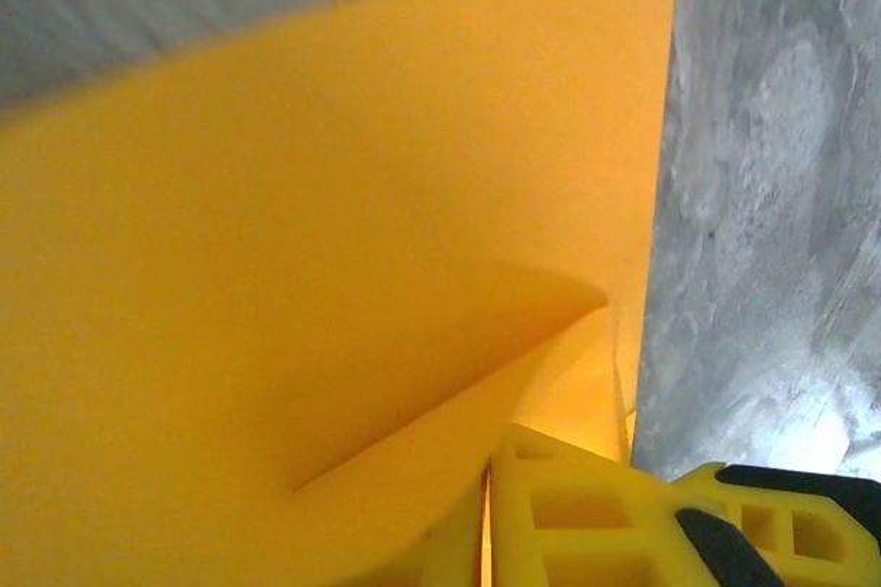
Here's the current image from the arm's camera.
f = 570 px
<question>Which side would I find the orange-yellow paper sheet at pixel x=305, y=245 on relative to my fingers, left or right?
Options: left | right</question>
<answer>left</answer>
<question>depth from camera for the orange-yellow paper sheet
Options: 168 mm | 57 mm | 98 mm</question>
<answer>57 mm</answer>
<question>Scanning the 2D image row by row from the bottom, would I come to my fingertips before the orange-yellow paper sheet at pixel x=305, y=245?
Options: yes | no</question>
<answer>yes</answer>
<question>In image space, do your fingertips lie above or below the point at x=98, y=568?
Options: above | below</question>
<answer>above</answer>
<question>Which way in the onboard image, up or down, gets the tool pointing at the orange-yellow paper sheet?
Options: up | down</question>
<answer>up</answer>
